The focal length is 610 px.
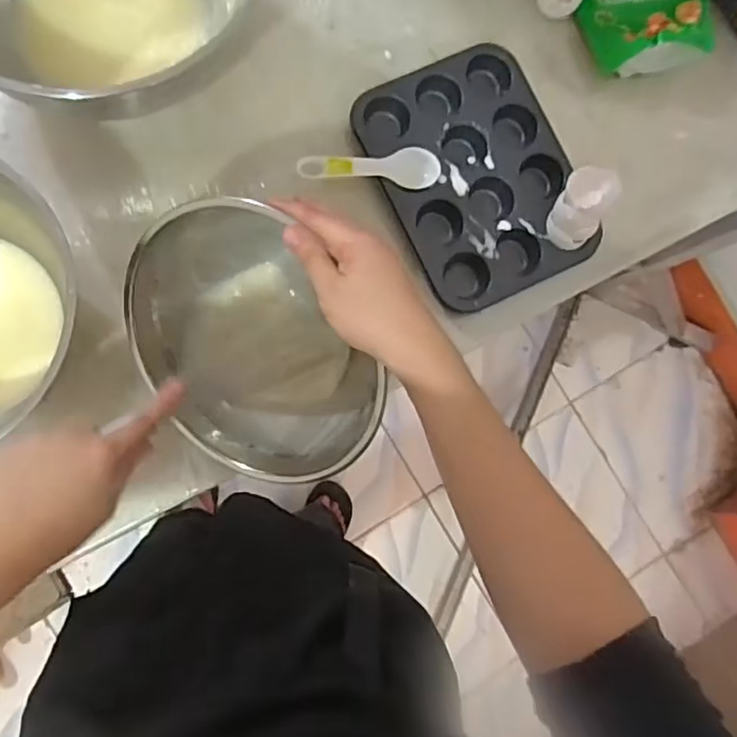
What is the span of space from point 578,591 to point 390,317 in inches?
7.41

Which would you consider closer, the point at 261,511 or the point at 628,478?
the point at 261,511

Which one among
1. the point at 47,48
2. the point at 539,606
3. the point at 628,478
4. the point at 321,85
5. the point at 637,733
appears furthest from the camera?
the point at 628,478

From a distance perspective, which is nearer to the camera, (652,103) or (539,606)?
(539,606)

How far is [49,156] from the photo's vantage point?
1.852ft

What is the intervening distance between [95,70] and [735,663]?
172.7cm

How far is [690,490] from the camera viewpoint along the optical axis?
56.69 inches

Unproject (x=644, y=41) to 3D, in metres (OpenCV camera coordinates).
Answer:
(0.271, -0.329, 0.636)

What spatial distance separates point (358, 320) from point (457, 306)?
266 mm

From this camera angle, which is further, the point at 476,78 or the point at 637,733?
the point at 476,78

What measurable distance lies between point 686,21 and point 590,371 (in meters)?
0.853

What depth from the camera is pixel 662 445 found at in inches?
56.15

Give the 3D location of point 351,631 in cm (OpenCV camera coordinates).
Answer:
(-1.5, 18.4, 42.9)

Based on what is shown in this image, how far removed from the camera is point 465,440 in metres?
0.367

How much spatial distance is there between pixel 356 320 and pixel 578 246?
1.164ft

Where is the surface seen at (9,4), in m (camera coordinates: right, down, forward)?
(-0.329, -0.333, 0.515)

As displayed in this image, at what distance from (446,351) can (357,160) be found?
1.065 feet

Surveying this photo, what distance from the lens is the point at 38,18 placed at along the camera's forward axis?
0.554 metres

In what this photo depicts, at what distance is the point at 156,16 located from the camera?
584mm

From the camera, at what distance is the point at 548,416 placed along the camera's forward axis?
4.659 feet

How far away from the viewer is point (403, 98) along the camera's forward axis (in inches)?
24.71

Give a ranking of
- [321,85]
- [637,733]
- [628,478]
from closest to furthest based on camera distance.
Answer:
[637,733] < [321,85] < [628,478]

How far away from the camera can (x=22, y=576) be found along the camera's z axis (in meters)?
0.310
